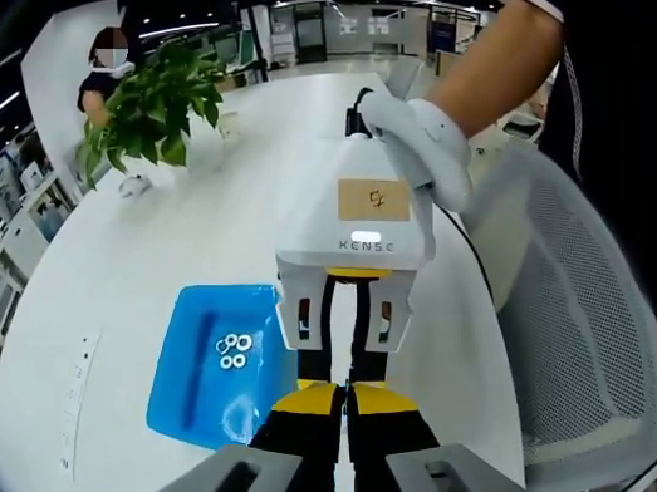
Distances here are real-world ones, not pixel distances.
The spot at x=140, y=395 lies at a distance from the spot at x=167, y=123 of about 432 millimetres.
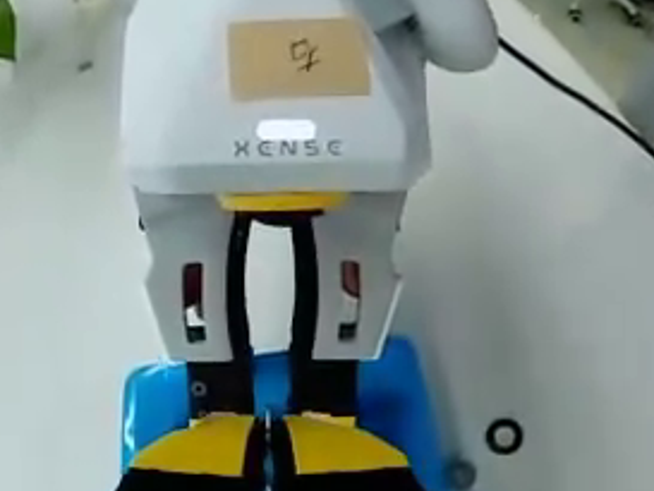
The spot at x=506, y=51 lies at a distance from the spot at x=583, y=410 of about 336 millimetres.
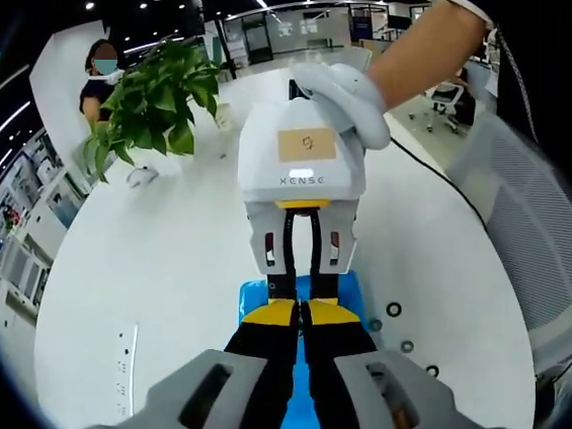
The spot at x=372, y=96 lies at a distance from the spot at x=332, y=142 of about 34 millimetres.
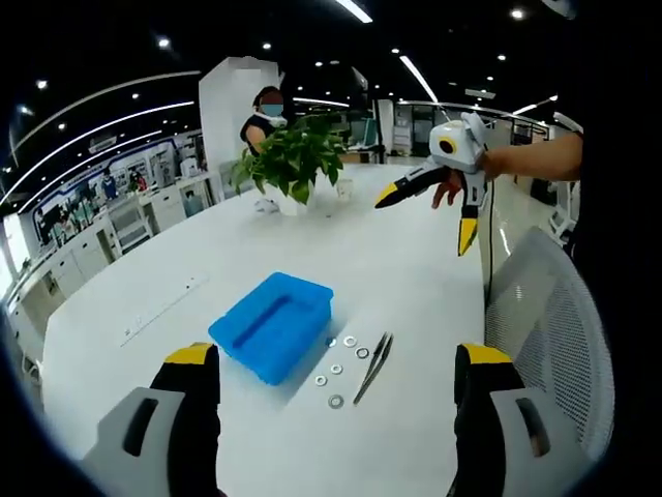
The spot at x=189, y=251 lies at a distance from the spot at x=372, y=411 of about 674 millimetres.
